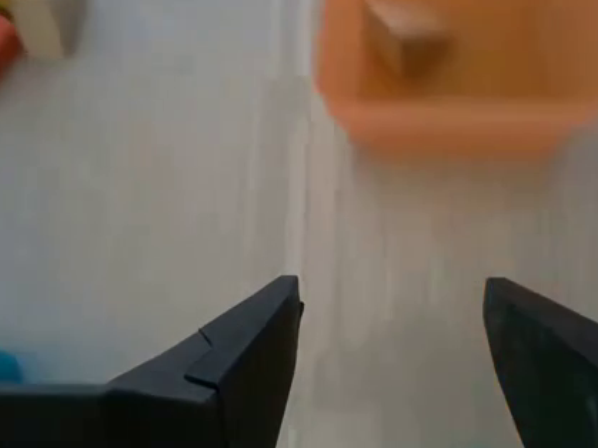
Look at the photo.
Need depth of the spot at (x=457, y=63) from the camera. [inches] Around 10.0 inches.
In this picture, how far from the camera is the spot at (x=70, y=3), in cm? Somewhere near 31.7 centimetres.
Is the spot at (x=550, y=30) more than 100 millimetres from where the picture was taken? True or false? True.
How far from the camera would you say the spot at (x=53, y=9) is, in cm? It's roughly 30.5 centimetres from the lens.
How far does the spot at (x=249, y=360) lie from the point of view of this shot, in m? About 0.072 metres.
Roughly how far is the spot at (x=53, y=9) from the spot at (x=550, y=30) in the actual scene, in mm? It's about 302 millimetres.
